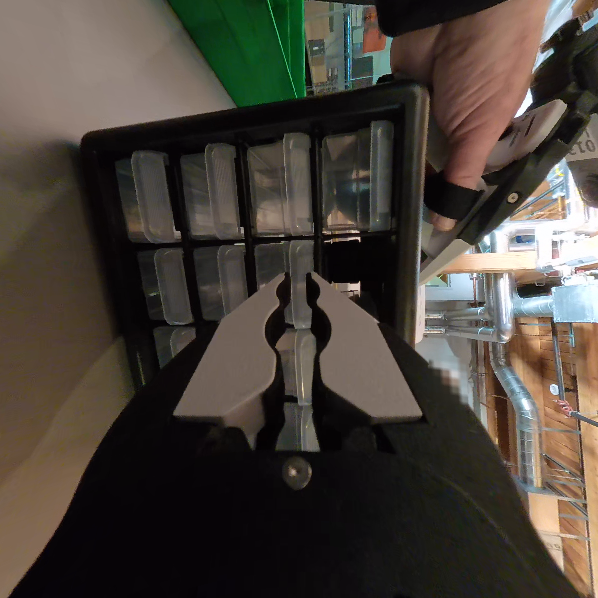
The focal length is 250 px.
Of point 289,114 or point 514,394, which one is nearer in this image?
point 289,114

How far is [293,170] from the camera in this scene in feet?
0.47

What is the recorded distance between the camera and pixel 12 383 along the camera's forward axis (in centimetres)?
13.3

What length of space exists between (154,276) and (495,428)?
199.99 inches

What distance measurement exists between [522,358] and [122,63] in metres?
4.80

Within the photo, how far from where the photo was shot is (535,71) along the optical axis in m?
0.18

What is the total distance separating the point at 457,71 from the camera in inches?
5.54

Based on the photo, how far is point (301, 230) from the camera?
154 millimetres

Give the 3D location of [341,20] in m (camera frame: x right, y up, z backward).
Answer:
(0.669, 4.388, -3.947)

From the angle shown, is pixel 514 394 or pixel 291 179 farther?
pixel 514 394

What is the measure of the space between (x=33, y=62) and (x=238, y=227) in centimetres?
14.4

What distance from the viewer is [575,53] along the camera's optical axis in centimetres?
15.5

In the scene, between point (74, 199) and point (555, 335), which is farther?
point (555, 335)

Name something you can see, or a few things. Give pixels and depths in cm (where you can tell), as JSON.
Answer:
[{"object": "black plastic cabinet", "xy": [411, 200], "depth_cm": 13.3}, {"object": "clear plastic drawer", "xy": [299, 284]}]

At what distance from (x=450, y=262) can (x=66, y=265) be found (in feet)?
0.90

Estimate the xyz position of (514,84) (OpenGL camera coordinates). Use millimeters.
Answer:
(119, 119, -139)

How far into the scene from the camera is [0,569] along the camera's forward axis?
0.13m

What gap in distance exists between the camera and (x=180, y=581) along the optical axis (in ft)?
0.12
